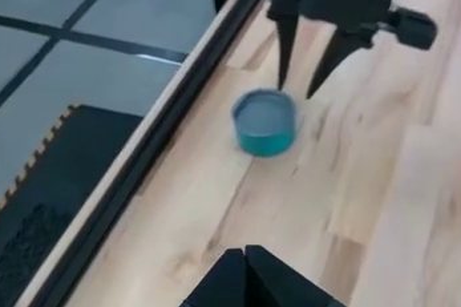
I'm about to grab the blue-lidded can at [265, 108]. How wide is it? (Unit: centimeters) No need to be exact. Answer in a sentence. The blue-lidded can at [265, 108] is roughly 6 centimeters across.
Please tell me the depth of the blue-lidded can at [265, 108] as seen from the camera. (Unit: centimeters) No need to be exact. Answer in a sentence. The distance from the camera to the blue-lidded can at [265, 108] is 44 centimeters.
